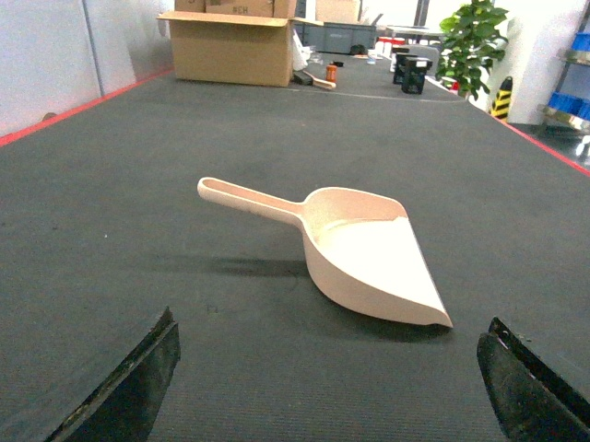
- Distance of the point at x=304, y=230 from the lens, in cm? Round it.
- 40 centimeters.
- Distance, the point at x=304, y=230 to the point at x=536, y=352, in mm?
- 329 millimeters.
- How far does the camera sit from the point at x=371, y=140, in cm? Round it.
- 96 centimeters.
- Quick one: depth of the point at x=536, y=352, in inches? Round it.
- 3 inches.
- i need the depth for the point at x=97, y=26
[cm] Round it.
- 113 centimeters.
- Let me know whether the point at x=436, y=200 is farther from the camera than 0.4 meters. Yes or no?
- Yes.
